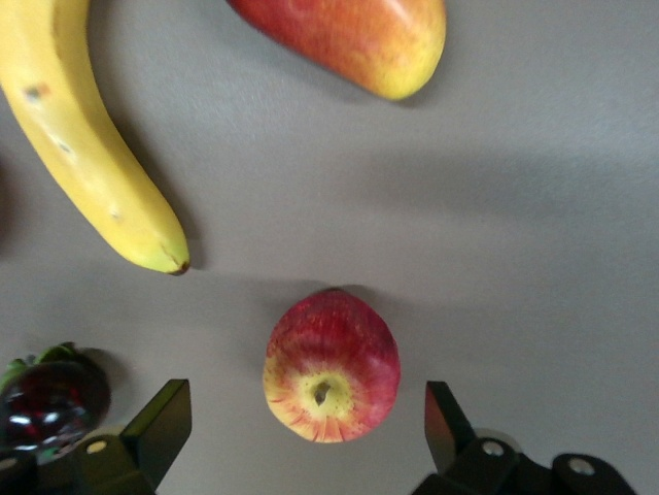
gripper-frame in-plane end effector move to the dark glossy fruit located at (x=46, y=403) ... left: 6.0 inches, then down: 1.2 inches
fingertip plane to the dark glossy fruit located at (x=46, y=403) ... 2.3 inches
